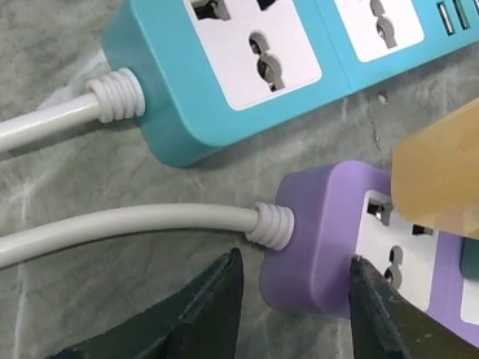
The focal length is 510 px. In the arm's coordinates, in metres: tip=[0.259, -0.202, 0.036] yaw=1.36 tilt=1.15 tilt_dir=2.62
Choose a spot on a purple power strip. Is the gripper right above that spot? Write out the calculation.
Purple power strip: pixel (304, 277)
Spot straight below the gripper: (295, 267)
Offset right in the picture ≈ 0.002 m
Offset up in the picture ≈ -0.004 m
Picture right, in the arm's axes = (cos(yaw), sin(yaw)) = (cos(1.36), sin(1.36)) = (0.209, 0.978)
Picture up, in the arm's axes = (-sin(yaw), cos(yaw)) = (-0.978, 0.209)
Move = offset right × picture right + offset up × picture up = 0.002 × (0.209, 0.978) + (-0.004) × (-0.978, 0.209) = (0.004, 0.001) m
New position = tip + move = (0.259, -0.202) + (0.004, 0.001) = (0.263, -0.201) m
Distance to move = √(0.004² + 0.001²) = 0.004 m
Lined up (within 0.02 m)? 0.004 < 0.02, so yes
